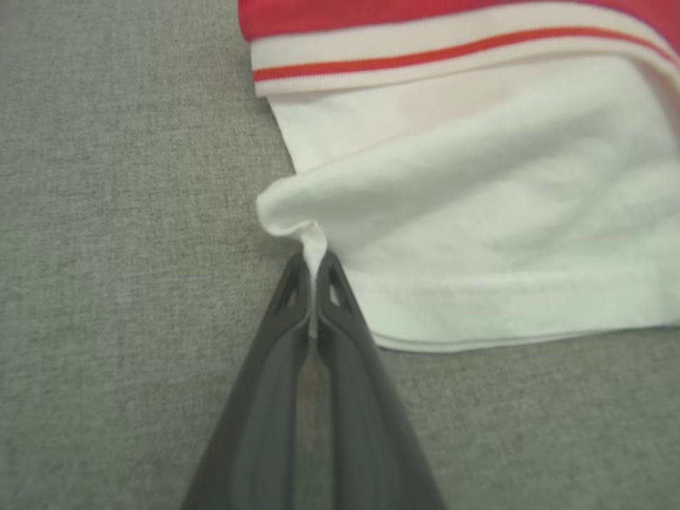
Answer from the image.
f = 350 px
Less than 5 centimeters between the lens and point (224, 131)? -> No
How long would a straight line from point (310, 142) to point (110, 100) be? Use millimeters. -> approx 73 millimeters
